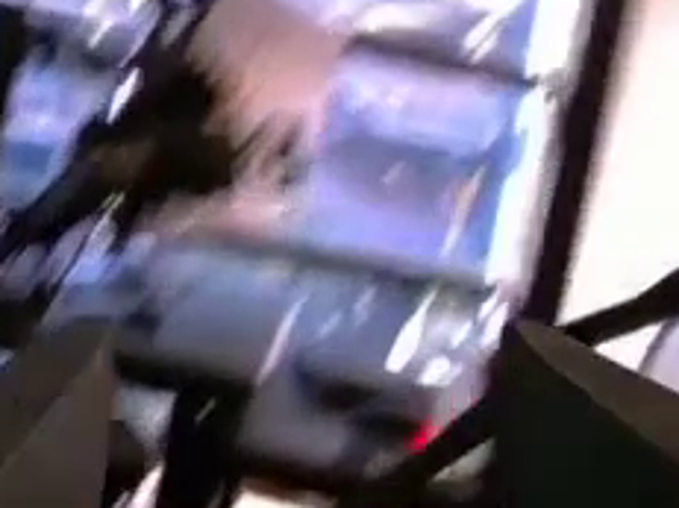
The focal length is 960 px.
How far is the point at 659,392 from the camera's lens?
88mm

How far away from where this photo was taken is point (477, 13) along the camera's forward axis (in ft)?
8.29

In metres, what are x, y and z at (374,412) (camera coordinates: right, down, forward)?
(0.038, 0.195, 1.212)

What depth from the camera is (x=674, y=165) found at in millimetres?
2738

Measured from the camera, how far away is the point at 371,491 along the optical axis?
2.844ft

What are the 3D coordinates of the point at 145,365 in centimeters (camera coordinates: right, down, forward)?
(-21.8, 12.3, 104.8)

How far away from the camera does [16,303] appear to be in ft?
3.10

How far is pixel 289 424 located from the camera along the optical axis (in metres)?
1.15

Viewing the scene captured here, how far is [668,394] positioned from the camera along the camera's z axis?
0.09 meters

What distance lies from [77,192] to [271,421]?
1.295 ft

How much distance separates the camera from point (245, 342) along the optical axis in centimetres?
111.1

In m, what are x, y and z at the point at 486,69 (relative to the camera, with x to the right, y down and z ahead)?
(0.379, -0.493, 2.559)

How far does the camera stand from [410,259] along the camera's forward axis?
2.60 metres
